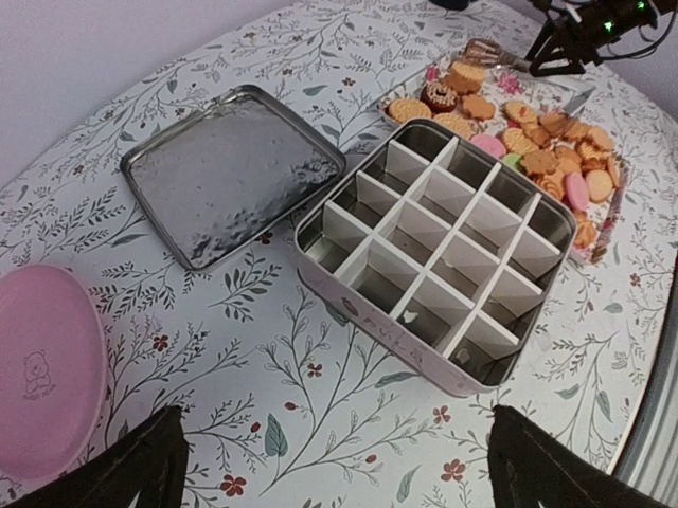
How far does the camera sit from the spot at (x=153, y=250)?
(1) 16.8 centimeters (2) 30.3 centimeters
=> (2) 30.3 centimeters
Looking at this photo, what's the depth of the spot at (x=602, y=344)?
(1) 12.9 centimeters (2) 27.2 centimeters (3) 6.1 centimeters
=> (2) 27.2 centimeters
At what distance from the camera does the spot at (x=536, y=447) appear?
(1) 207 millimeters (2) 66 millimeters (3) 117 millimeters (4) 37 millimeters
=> (2) 66 millimeters
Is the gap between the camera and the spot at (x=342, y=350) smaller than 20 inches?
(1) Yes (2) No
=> (1) Yes
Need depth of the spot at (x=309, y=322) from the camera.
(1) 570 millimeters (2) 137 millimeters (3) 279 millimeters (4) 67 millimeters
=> (3) 279 millimeters
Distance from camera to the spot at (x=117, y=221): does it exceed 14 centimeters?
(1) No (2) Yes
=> (2) Yes
